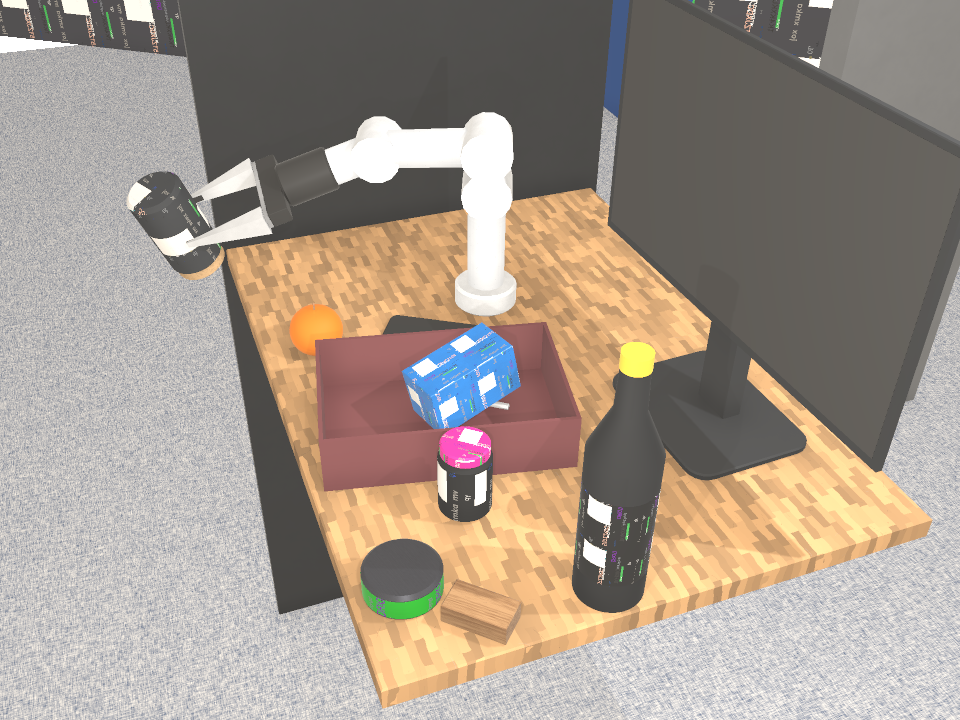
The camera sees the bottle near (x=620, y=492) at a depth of 3.0 feet.
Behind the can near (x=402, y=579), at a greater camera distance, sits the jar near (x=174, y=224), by 1.2 feet.
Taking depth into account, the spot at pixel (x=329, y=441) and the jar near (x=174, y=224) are 1.5 feet apart.
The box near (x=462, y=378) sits 3.9 feet from the camera.
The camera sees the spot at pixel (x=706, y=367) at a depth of 4.1 feet.
